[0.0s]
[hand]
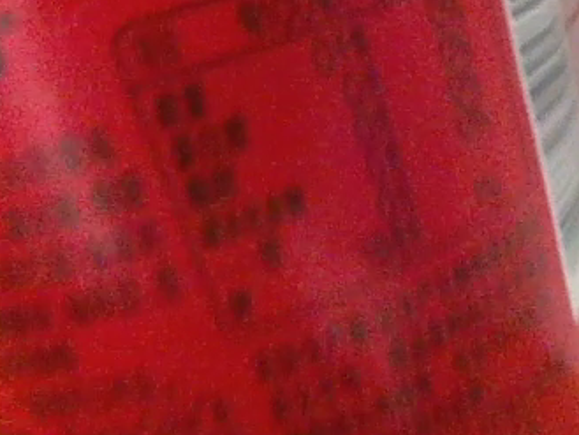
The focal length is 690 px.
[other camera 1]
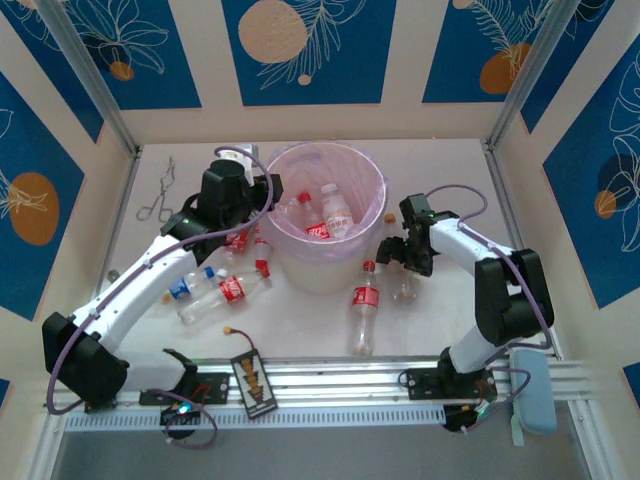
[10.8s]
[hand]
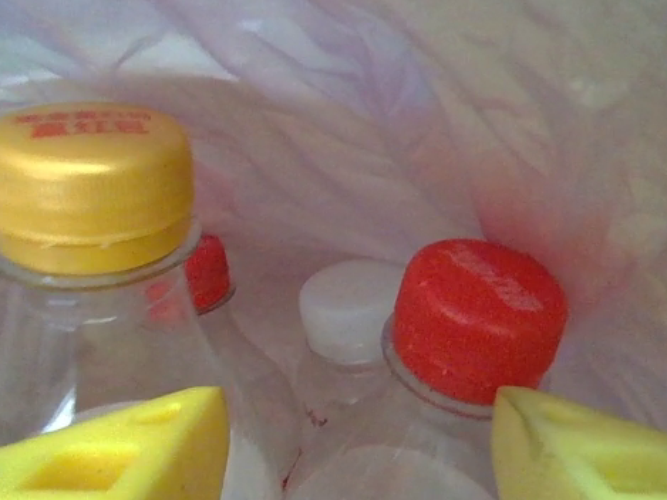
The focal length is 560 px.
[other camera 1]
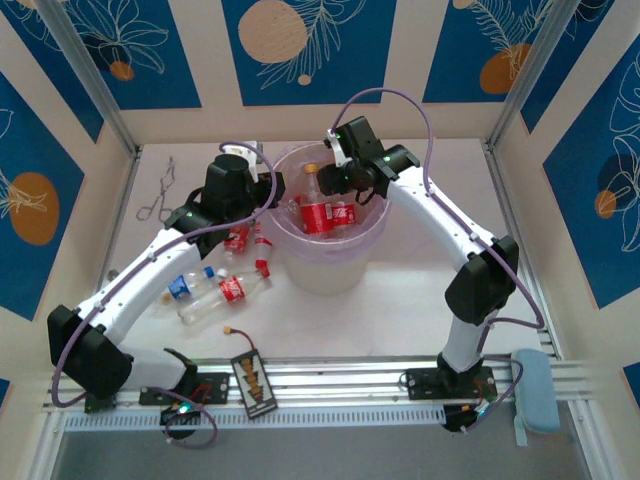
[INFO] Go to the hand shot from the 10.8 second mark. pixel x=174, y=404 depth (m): 0.085
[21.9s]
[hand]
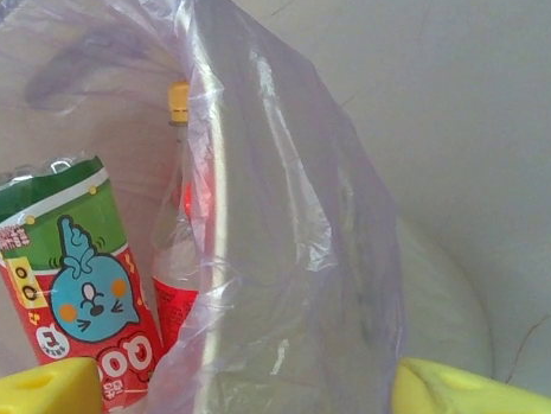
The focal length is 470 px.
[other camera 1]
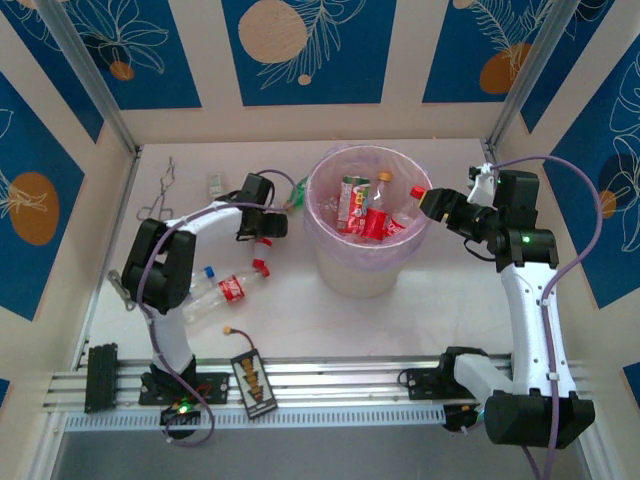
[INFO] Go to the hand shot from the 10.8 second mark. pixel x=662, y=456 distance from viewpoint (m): 0.070
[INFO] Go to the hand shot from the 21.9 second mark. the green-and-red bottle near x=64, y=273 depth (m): 0.197
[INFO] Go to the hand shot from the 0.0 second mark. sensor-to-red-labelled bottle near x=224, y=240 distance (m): 0.054
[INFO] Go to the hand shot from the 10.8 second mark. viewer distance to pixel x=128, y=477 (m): 0.066
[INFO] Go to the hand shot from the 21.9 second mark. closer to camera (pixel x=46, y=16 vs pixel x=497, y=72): pixel x=46, y=16
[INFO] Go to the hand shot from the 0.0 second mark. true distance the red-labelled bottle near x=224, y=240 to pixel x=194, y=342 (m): 0.009
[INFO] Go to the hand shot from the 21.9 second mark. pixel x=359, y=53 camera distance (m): 0.463
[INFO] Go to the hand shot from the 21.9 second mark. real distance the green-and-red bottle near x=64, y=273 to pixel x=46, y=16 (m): 0.119
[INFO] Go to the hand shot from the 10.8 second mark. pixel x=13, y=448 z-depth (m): 0.073
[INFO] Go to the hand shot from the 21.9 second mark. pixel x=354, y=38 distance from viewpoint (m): 0.471
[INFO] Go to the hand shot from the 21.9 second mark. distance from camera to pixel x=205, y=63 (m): 0.098
